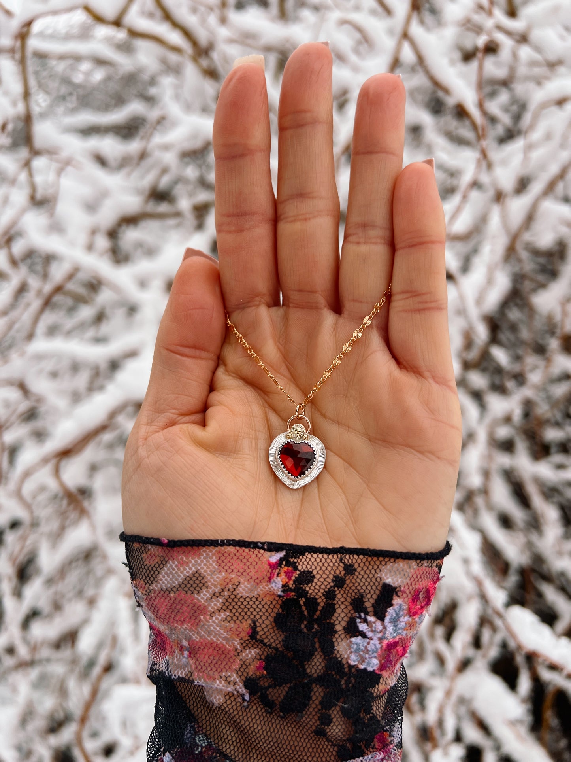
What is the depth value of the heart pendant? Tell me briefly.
Approximately 204 millimeters.
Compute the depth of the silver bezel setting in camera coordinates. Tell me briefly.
It's about 204 millimeters away.
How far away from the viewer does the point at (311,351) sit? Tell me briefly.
Around 215 millimeters.
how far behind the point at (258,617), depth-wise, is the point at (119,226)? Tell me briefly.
Roughly 99 millimeters.
